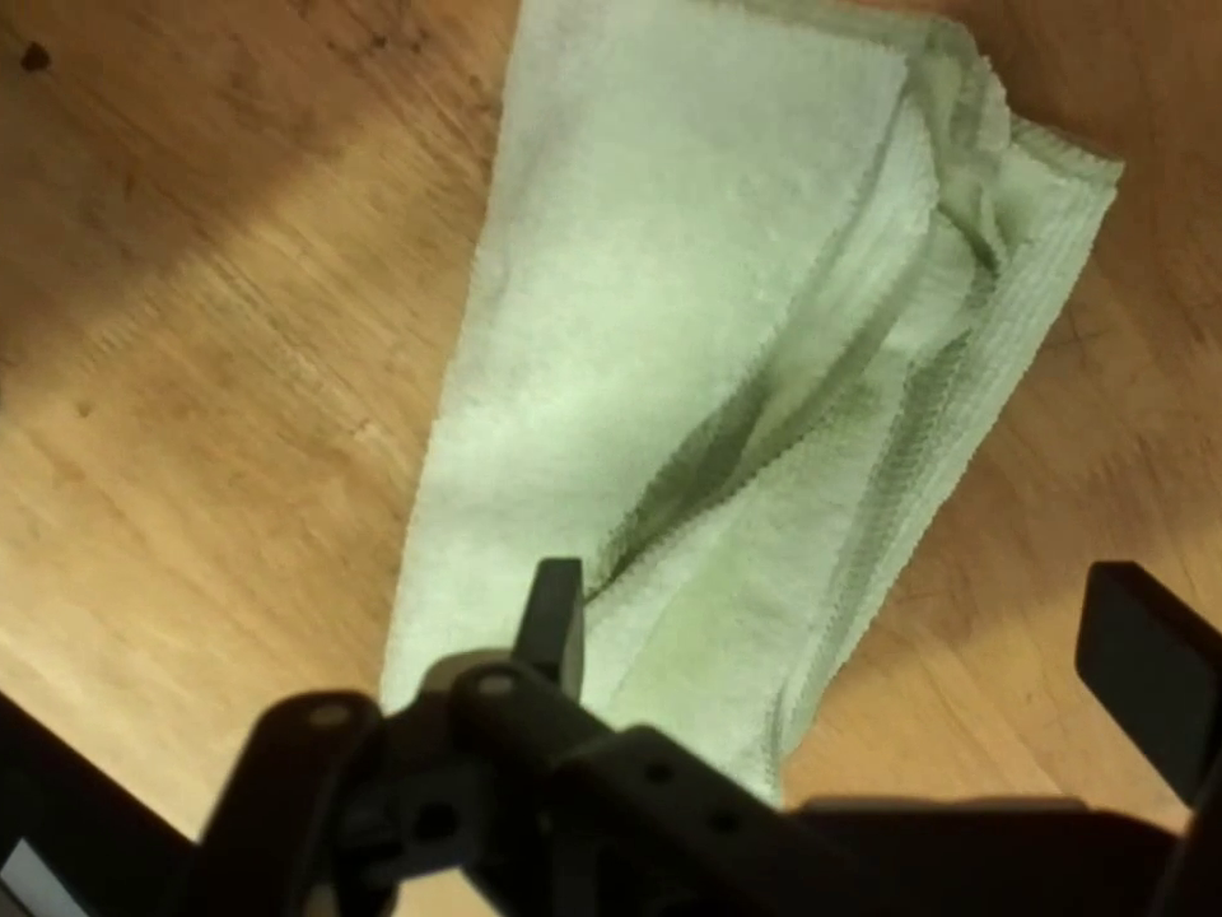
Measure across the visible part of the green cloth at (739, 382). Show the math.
True size ≈ 11.1 cm
Edges: (465, 322), (983, 436)
Apparent size = √((983 − 465)² + (436 − 322)²) = 530 px
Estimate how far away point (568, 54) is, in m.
0.15
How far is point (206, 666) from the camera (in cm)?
26.1
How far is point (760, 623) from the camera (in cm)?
20.4
